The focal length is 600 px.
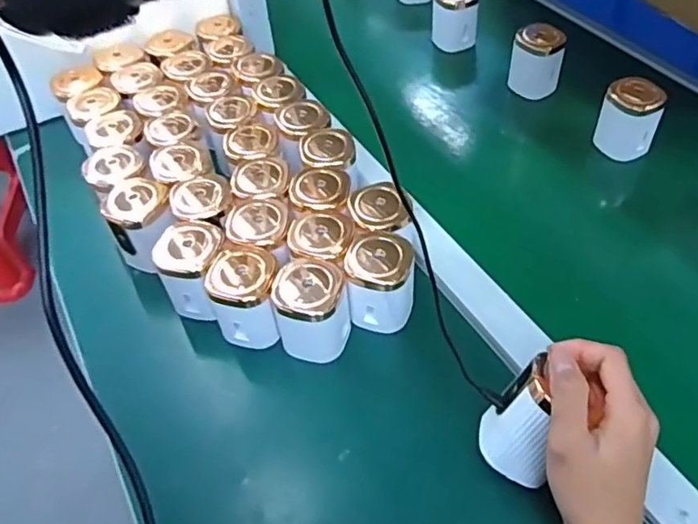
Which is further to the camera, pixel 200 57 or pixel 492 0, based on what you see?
pixel 492 0

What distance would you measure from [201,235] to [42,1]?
376mm

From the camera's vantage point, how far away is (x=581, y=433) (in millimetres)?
360

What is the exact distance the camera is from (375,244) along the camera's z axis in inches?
19.45

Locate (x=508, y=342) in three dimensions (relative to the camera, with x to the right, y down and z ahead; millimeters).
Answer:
(135, 68, 505)

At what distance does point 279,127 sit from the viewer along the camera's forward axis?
0.604 m

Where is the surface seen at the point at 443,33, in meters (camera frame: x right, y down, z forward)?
(0.128, -0.309, 0.782)

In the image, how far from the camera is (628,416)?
0.359 meters

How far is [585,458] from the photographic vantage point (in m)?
0.355

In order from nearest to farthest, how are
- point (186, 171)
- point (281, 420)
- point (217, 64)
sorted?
point (281, 420) → point (186, 171) → point (217, 64)

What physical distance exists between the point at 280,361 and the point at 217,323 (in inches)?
2.48

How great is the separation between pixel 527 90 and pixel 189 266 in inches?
18.19

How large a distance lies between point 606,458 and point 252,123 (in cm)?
45.1

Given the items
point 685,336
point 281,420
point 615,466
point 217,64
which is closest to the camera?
point 615,466

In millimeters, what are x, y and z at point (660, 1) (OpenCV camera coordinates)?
(376, -314, 679)

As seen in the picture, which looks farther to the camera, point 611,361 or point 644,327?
point 644,327

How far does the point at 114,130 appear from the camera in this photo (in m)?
0.637

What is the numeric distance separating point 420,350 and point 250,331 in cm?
14.5

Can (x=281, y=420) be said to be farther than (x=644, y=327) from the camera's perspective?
No

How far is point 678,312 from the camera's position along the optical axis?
798 mm

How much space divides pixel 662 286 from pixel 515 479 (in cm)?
53.9

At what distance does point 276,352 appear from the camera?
519 millimetres

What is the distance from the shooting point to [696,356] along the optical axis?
0.771 meters
